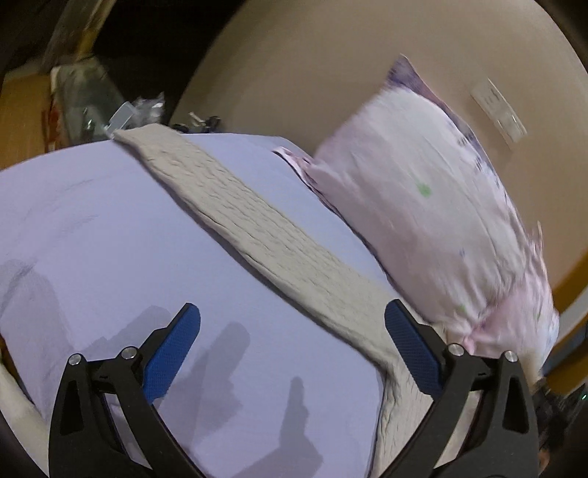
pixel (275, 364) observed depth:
130 millimeters.
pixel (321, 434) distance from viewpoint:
109 millimeters.
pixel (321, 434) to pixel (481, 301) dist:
427 millimeters.
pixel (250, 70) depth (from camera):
466 millimeters.
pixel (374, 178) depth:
316 millimeters.
